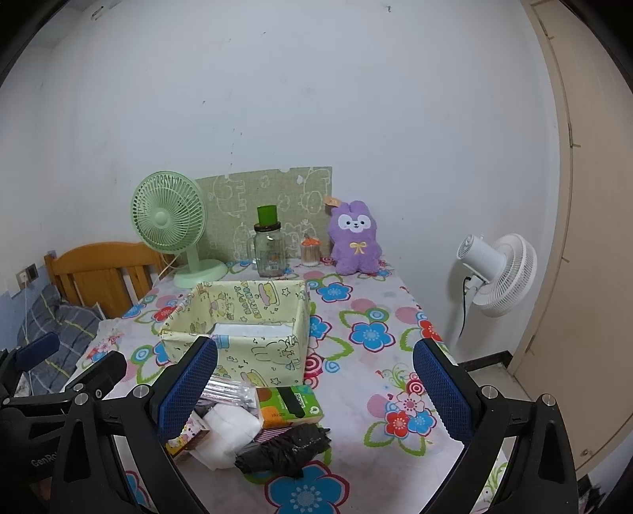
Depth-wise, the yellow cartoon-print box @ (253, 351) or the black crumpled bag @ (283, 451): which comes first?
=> The black crumpled bag.
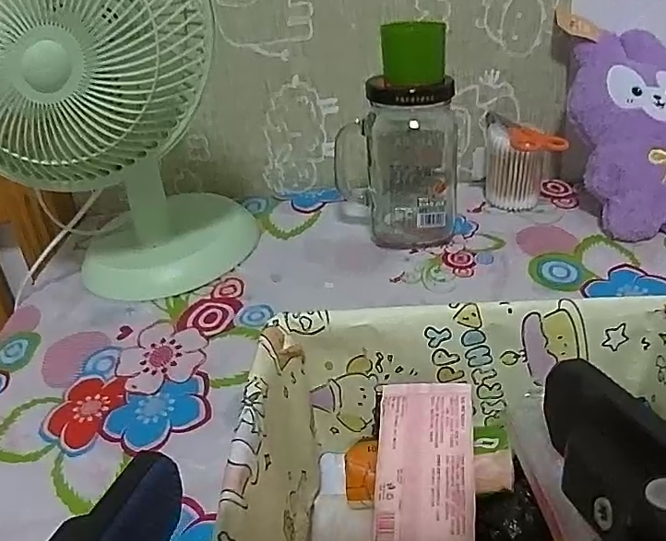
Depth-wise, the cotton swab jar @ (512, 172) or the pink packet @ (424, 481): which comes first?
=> The pink packet.
